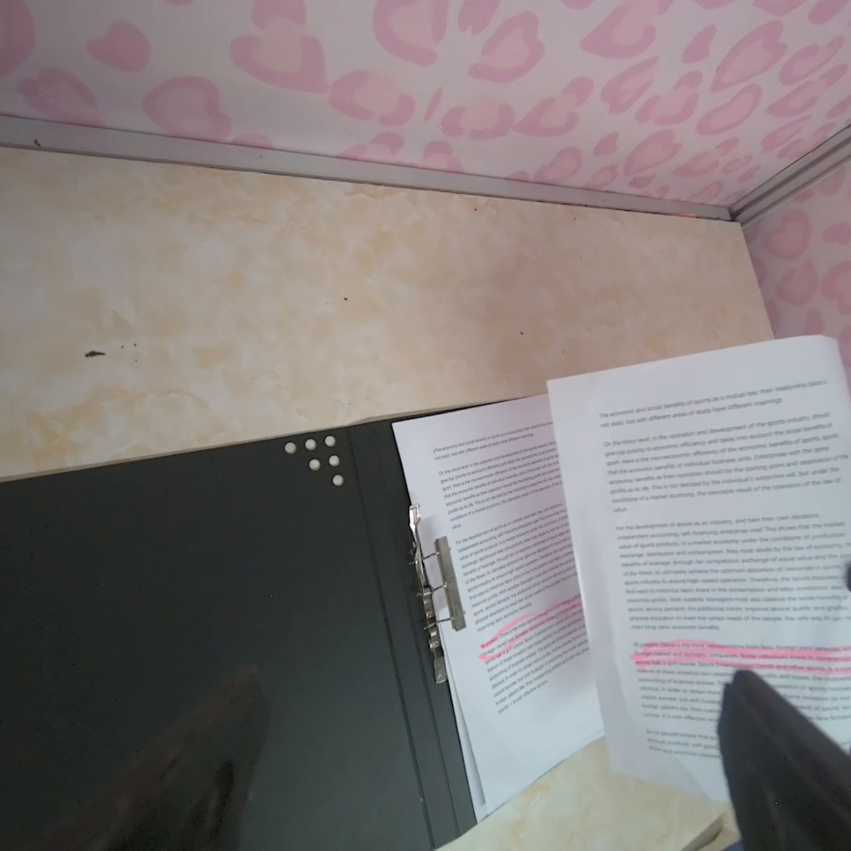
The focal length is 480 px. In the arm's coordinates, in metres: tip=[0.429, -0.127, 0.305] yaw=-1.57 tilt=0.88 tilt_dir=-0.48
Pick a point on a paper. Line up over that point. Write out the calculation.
Paper: at (714, 465)
Where the gripper would land: (283, 612)
Offset right in the image ≈ 0.231 m
Offset up in the image ≈ 0.087 m
Image right, in the arm's axes = (cos(yaw), sin(yaw)) = (cos(-1.57), sin(-1.57)) = (0.001, -1.000)
Image up, in the arm's axes = (-sin(yaw), cos(yaw)) = (1.000, 0.001)
Move = offset right × image right + offset up × image up = 0.231 × (0.001, -1.000) + 0.087 × (1.000, 0.001) = (0.087, -0.231) m
New position = tip + move = (0.429, -0.127) + (0.087, -0.231) = (0.516, -0.358) m
Distance to move = √(0.087² + (-0.231)²) = 0.247 m
Lined up to begin with (within 0.02 m)? 0.247 ≥ 0.02, so no
